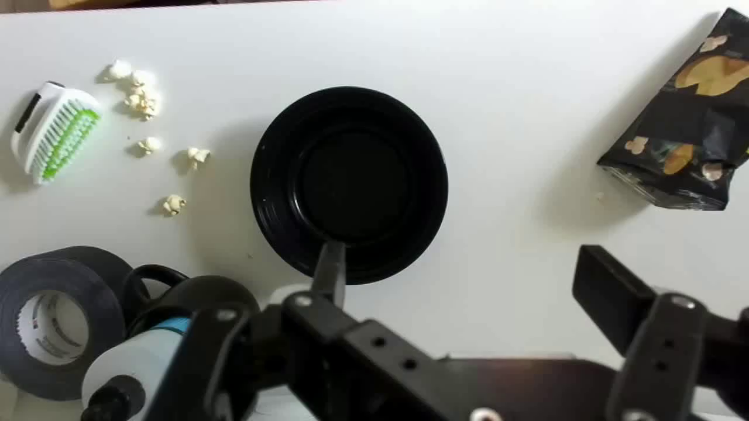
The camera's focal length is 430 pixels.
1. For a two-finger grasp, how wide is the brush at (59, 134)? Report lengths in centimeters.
roughly 6.9 centimeters
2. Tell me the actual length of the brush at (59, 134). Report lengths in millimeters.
My estimate is 104 millimeters.
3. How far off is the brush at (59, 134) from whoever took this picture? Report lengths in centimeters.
Around 42.5 centimeters.
